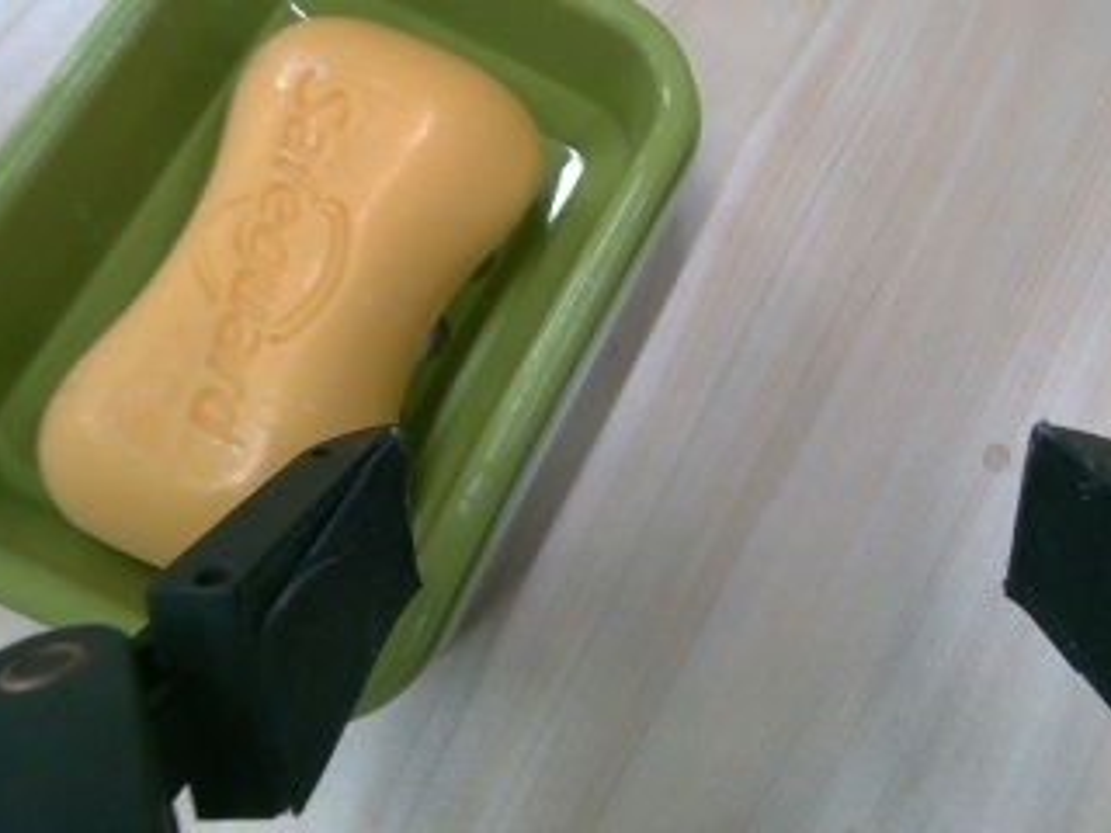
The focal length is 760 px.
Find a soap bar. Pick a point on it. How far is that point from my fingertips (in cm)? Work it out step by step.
Where the fingertips would meet: at (699, 466), depth ~ 11.4 cm
Soap bar: at (279, 275), depth ~ 10.6 cm
Ahead = object depth - fingertip depth = 10.6 - 11.4 = -0.8 cm
Right of the fingertips ~ -6.0 cm
Down from the fingertips ~ -2.7 cm
Straight-line distance = sqrt(ahead**2 + right**2 + down**2) = sqrt((-0.8)**2 + (-6.0)**2 + (-2.7)**2) = 6.6 cm
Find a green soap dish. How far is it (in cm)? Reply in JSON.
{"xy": [630, 192], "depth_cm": 12.2}
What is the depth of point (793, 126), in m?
0.17
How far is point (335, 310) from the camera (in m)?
0.11
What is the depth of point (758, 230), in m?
0.16
